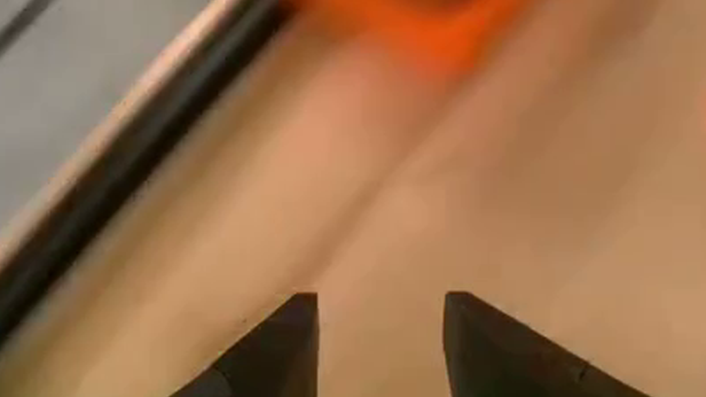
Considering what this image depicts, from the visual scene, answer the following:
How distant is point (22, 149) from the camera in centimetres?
139.0

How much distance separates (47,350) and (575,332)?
0.216 m

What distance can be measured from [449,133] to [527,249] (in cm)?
5.9

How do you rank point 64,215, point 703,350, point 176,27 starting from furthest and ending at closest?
point 176,27
point 64,215
point 703,350

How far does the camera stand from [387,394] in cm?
21.1

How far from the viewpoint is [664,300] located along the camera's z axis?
207mm

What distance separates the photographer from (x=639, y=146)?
0.230m

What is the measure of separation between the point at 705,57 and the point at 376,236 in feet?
0.500

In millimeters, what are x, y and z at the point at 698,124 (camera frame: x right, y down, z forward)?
(135, -29, 229)

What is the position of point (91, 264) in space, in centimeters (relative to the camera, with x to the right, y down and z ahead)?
(-11.8, 3.0, 25.3)

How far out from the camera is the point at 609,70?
9.62 inches

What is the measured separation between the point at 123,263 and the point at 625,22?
242 mm

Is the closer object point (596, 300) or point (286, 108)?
point (596, 300)

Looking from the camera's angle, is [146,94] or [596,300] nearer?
[596,300]

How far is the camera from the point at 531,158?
236 millimetres

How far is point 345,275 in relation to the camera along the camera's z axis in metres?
0.231

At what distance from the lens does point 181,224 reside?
25.3cm

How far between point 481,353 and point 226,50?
0.705 feet

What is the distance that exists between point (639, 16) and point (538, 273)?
0.403 feet

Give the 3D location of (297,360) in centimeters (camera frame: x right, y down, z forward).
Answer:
(-0.7, 2.2, 7.5)

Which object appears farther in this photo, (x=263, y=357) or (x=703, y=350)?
(x=703, y=350)

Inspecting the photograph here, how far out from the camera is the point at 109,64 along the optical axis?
144.0 centimetres

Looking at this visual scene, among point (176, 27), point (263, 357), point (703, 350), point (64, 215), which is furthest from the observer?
point (176, 27)
